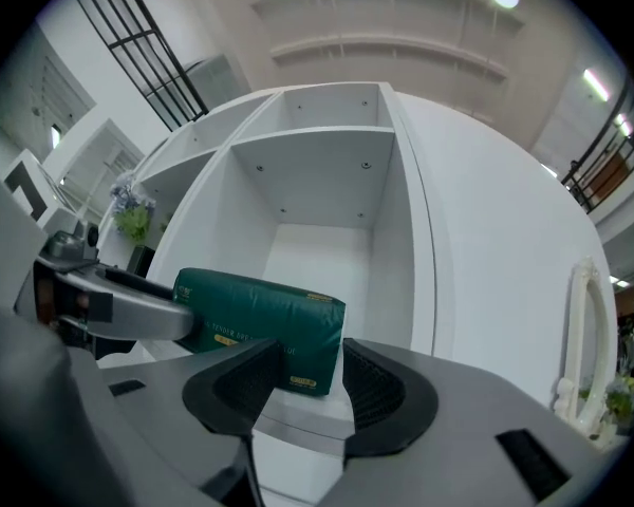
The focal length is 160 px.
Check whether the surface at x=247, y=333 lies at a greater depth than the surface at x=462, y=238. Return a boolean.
false

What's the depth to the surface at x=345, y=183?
That's 11 in.

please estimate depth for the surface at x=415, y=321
Looks like 4 in.

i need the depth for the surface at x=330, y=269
Close to 15 in.

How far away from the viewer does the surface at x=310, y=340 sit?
Maybe 4 in.

